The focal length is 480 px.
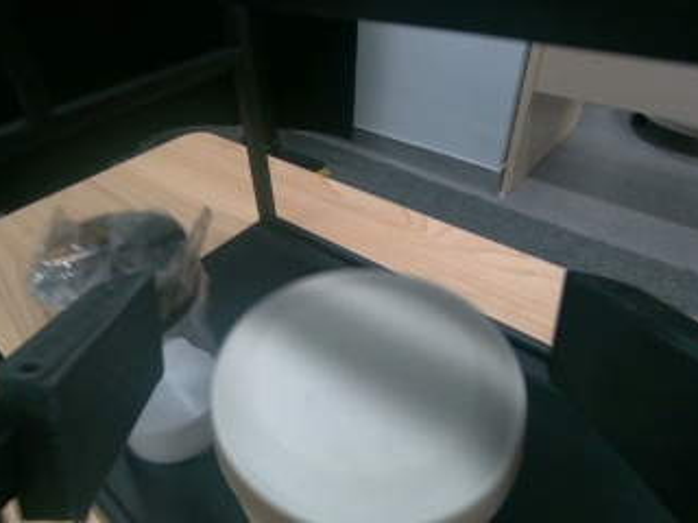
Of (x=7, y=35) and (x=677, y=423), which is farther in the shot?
(x=7, y=35)

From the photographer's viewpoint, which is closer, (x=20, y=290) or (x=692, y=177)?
(x=20, y=290)

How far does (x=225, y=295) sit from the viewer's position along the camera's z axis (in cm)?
28.4

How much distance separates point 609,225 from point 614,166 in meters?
0.393

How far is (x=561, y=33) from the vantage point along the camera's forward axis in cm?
14.5

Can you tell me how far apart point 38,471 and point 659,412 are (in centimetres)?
9.0

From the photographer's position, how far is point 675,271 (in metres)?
1.338

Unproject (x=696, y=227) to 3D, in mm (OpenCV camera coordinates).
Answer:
(1031, -101, 1485)

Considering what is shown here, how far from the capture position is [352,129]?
68.53 inches

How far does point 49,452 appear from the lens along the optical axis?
5.9 centimetres

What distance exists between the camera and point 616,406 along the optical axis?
85 mm

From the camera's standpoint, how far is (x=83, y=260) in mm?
142

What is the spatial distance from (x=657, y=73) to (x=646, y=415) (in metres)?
1.396

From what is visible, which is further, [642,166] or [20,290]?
[642,166]

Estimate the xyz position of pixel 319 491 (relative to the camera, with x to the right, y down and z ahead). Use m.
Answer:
(-0.004, 0.031, 0.063)

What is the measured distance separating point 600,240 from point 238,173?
4.288 feet

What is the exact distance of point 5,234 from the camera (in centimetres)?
35.9
